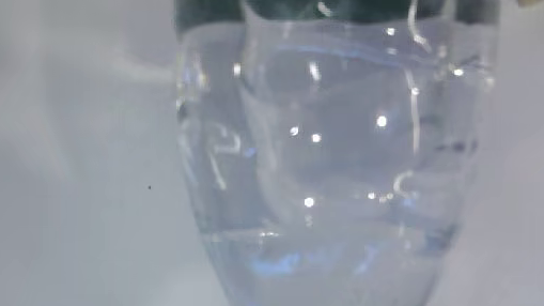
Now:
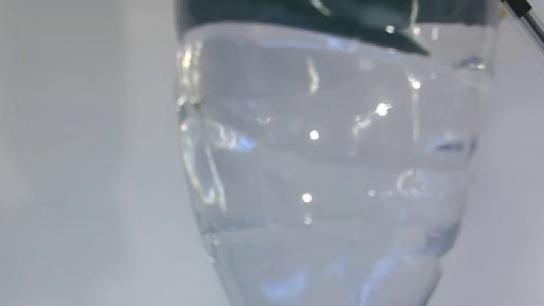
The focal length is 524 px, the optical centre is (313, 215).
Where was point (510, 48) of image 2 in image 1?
out of view
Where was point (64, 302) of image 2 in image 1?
out of view
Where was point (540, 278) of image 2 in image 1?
out of view
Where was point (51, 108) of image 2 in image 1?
out of view
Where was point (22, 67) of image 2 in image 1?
out of view
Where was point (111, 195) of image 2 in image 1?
out of view
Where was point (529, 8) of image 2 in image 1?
out of view
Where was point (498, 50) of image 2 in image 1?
out of view
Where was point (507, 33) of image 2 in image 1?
out of view
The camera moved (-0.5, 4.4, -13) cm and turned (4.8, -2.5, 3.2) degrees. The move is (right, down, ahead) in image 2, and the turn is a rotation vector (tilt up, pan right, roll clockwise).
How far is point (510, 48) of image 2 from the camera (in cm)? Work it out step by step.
Match in image 1: out of view, so can't triangulate
Depth ~ 37.9 cm
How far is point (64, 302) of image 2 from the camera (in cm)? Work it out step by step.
Match in image 1: out of view, so can't triangulate
Depth ~ 36.0 cm
